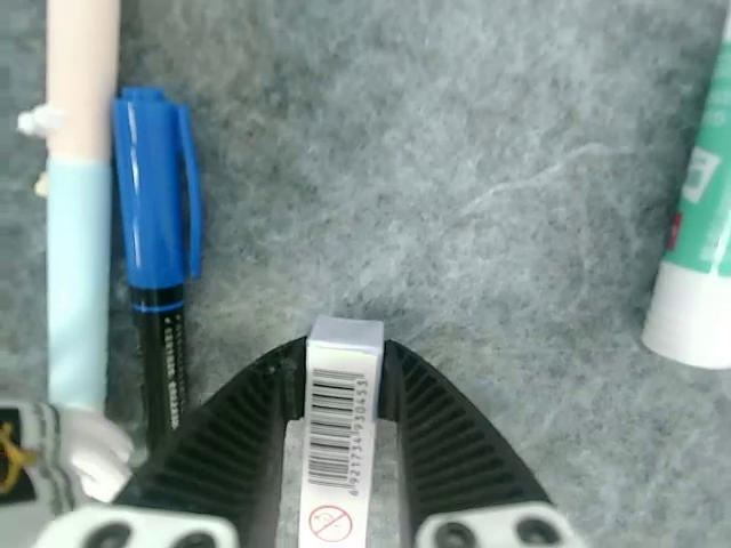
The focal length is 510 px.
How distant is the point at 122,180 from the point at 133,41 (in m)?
0.029

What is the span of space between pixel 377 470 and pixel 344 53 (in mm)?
105

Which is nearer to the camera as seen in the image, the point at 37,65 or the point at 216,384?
the point at 37,65

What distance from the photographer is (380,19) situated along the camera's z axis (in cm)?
10.8

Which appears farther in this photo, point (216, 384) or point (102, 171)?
point (216, 384)

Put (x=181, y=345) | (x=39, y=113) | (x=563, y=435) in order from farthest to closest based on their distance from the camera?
(x=563, y=435) > (x=181, y=345) > (x=39, y=113)

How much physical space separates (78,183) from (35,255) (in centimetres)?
2.6

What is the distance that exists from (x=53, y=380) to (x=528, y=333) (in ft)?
0.373

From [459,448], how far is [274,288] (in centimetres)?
5.7

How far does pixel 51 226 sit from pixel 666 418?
159 mm

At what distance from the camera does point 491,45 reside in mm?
111

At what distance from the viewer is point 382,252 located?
122 millimetres

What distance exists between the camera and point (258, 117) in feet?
0.368

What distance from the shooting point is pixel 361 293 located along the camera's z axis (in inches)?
4.93

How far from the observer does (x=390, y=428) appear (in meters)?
0.135

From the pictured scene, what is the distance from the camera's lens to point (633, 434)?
14.3cm

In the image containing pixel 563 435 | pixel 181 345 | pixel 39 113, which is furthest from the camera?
pixel 563 435

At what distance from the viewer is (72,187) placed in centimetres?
10.5

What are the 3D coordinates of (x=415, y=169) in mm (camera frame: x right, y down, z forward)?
(9, -24, 117)

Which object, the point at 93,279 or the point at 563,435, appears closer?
the point at 93,279

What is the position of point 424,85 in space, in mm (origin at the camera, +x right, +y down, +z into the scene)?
(10, -41, 112)

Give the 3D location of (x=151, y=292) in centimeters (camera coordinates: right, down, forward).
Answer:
(-4.9, 0.4, 11.3)

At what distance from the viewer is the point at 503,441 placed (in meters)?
0.092
